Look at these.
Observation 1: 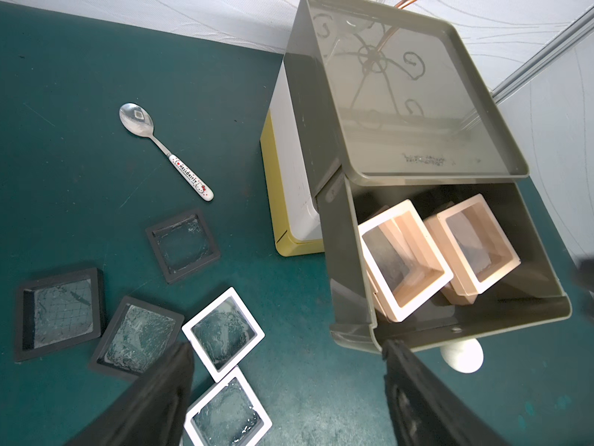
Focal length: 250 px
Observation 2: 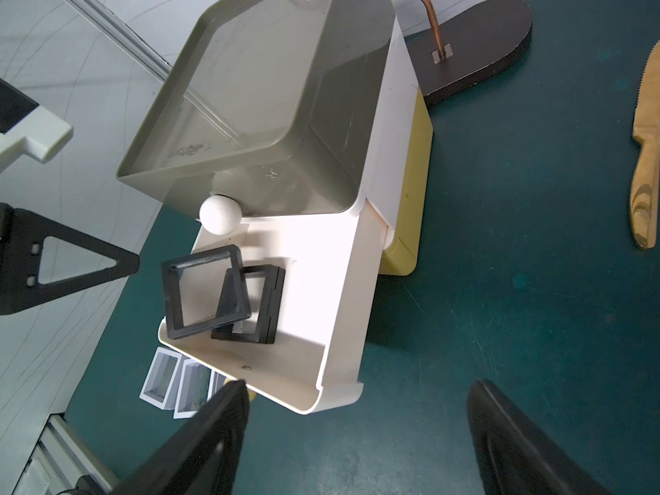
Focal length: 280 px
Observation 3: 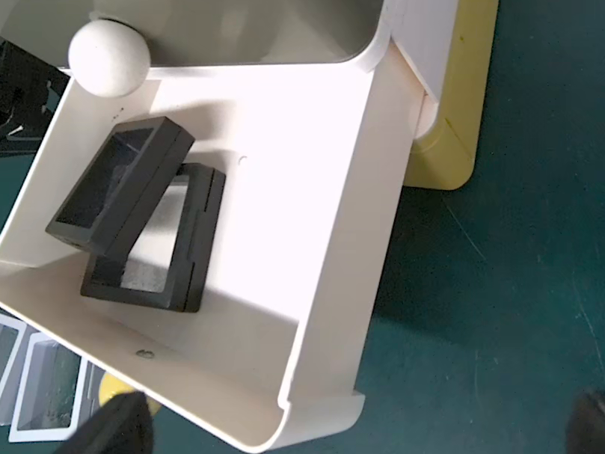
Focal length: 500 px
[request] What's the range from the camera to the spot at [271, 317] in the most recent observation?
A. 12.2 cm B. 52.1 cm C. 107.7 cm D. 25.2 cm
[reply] D. 25.2 cm
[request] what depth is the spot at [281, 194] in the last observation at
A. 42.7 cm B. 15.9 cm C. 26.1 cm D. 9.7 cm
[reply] C. 26.1 cm
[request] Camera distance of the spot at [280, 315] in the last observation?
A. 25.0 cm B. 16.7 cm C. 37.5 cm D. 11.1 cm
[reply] A. 25.0 cm
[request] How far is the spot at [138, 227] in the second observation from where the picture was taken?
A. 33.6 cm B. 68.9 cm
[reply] B. 68.9 cm
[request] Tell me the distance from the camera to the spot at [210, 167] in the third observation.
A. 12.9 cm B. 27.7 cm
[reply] B. 27.7 cm
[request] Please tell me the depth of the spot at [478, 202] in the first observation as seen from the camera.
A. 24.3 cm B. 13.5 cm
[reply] A. 24.3 cm
